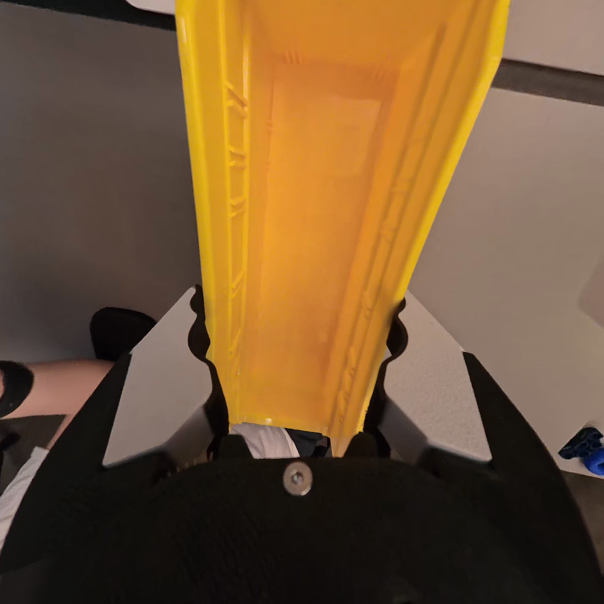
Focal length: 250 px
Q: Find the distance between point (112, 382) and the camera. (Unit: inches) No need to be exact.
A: 3 in
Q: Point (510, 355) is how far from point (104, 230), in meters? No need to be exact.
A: 0.65 m
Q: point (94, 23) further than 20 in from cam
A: No
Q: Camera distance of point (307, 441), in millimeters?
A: 669 mm
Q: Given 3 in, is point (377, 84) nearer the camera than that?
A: No
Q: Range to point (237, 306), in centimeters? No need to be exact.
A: 18 cm
